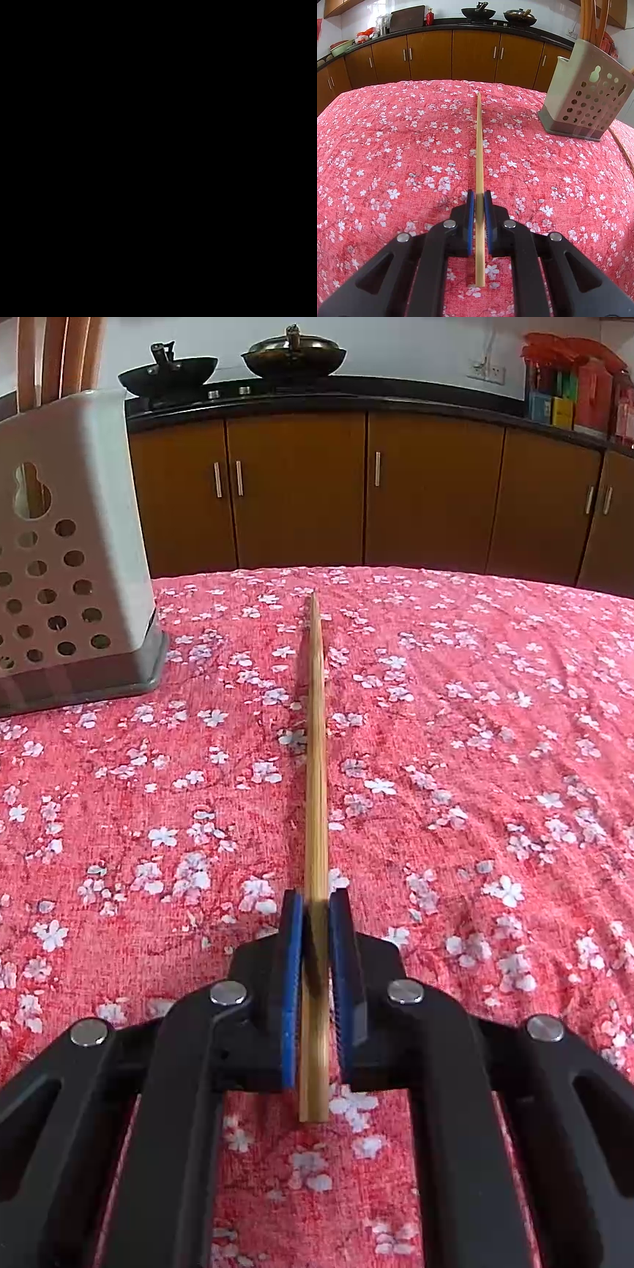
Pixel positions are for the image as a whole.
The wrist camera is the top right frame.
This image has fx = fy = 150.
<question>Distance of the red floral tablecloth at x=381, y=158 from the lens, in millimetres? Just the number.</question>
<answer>149</answer>
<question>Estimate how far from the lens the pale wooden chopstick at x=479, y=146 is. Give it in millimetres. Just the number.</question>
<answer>156</answer>
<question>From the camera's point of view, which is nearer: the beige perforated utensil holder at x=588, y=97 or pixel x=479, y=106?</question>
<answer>beige perforated utensil holder at x=588, y=97</answer>
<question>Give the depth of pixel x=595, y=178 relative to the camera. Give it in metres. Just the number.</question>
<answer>0.152</answer>
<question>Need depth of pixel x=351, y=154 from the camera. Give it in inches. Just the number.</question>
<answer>5.8</answer>
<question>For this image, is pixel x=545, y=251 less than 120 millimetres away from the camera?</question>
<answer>yes</answer>
